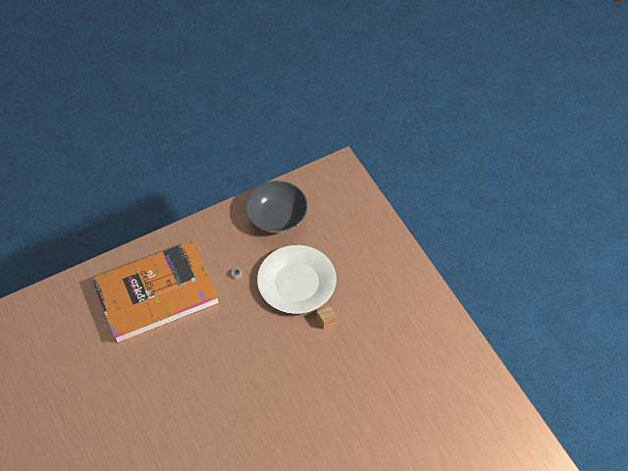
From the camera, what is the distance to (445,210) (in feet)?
9.200

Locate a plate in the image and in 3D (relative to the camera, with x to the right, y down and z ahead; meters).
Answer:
[296, 279], at (-0.034, 0.087, 1.964)

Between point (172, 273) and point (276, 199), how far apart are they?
0.277m

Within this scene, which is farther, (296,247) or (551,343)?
(551,343)

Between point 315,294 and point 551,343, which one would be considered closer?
point 315,294

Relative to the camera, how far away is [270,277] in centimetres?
196.0

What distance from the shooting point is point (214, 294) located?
192.2cm

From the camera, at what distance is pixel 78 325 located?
1.913m

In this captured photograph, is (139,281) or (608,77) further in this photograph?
(608,77)

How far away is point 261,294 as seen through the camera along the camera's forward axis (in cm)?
192.9

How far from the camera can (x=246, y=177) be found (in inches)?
112.84

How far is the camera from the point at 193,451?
5.825 feet

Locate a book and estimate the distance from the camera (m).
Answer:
[155, 291], 1.926 m

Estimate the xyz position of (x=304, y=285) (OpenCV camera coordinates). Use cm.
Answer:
(-1.9, 9.8, 195.7)

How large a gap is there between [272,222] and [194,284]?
21.7cm

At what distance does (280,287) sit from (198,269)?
0.165 meters

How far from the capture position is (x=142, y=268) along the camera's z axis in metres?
1.955

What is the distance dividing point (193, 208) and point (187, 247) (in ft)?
2.747

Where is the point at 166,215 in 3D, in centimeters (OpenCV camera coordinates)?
(-41.9, -5.7, 279.4)
